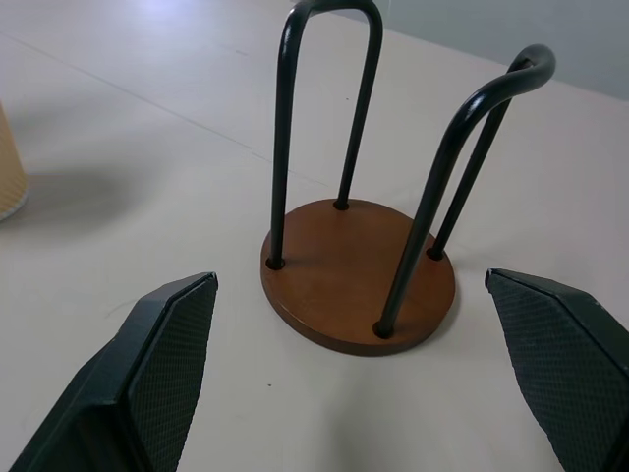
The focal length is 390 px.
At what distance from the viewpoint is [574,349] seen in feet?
0.227

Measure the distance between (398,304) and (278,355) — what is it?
0.184 ft

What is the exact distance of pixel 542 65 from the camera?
0.365 feet

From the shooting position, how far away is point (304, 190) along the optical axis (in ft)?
0.847

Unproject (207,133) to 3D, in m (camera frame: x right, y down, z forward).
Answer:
(-0.078, -0.079, 0.302)

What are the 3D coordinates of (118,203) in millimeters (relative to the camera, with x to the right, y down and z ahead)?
(-114, -19, 232)

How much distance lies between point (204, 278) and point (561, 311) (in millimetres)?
78

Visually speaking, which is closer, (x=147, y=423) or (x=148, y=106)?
(x=147, y=423)

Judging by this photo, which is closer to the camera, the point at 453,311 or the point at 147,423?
the point at 147,423

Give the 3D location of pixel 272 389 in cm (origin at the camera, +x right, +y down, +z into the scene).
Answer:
(-1.5, 6.2, 15.5)

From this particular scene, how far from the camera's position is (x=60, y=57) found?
0.378 m

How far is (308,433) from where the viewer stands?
0.144m

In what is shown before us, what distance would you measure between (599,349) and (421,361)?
4.61 inches

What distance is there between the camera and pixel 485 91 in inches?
4.10

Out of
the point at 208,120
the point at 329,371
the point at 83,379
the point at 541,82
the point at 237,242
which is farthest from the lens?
the point at 208,120

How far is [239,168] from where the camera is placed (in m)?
0.270

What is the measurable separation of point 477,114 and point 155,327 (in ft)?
0.314

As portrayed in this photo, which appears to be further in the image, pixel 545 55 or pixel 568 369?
pixel 545 55

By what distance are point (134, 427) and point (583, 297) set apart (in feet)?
0.275

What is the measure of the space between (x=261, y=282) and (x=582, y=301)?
0.476 ft

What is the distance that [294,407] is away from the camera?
0.495ft

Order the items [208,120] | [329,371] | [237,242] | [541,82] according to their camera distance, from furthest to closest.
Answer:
[208,120] → [237,242] → [329,371] → [541,82]

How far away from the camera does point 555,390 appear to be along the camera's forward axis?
0.074m
